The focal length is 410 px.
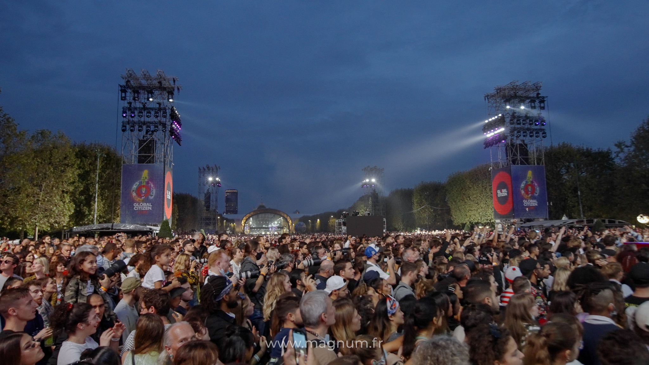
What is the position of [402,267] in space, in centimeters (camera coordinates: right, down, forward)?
(106, 116, 560)

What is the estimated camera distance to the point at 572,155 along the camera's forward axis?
1599 inches

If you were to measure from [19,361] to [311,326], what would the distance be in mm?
2034

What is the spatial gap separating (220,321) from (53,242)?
47.0 feet

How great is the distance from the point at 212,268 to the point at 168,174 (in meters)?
33.3

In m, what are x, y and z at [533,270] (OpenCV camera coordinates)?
(3.36, 1.41, 6.60)

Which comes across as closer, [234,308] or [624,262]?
[234,308]

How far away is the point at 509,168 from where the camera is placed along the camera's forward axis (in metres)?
35.9

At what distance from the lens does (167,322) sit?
166 inches

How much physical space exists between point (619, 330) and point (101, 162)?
4136cm

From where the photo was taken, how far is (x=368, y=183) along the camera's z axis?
5141 centimetres

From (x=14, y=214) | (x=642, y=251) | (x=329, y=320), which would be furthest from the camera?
(x=14, y=214)

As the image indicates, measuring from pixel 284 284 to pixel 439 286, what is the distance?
2143 millimetres

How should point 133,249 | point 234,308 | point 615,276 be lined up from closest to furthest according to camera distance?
point 234,308, point 615,276, point 133,249

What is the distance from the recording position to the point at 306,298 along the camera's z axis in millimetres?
3209

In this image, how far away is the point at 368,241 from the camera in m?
14.8

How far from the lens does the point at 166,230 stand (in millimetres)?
27844

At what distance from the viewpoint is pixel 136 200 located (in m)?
32.9

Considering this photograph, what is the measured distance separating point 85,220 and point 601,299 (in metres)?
38.3

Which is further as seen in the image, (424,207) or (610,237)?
(424,207)

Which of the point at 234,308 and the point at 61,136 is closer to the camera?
the point at 234,308

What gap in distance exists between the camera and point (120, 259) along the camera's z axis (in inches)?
314

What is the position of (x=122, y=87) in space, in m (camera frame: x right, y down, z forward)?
(-17.18, -8.10, 34.94)
